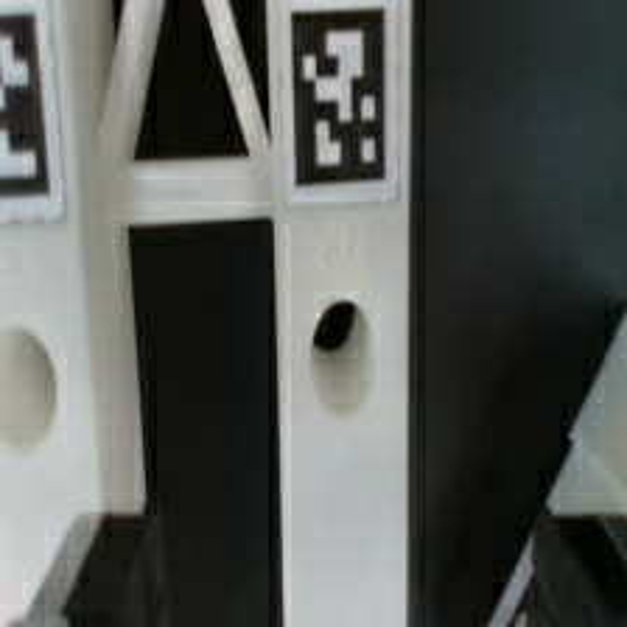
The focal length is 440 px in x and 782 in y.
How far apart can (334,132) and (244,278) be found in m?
0.043

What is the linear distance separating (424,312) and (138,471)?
87mm

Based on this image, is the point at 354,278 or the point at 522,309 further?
the point at 522,309

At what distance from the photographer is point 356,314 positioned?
126 mm

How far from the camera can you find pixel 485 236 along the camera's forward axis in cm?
13.2

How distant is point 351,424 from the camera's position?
103 mm

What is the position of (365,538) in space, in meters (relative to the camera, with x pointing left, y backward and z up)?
(-0.011, -0.107, -0.031)

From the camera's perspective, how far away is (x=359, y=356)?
11.7cm

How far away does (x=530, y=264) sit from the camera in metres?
0.135

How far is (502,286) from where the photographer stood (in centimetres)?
13.5

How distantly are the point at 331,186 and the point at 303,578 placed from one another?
0.175 feet

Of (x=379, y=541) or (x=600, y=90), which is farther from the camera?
(x=600, y=90)

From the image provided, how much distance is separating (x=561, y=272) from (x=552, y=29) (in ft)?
0.133

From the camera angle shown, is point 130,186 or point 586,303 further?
point 586,303

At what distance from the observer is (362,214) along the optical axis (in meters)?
0.098

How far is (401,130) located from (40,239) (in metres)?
0.078

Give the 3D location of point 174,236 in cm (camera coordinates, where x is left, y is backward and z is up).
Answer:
(4.0, -12.4, 1.1)

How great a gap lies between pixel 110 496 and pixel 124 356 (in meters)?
0.022

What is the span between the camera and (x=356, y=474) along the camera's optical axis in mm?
105

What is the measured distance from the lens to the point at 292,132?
9.5 cm

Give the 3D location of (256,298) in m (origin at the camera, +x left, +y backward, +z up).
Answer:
(0.018, -0.128, 0.002)
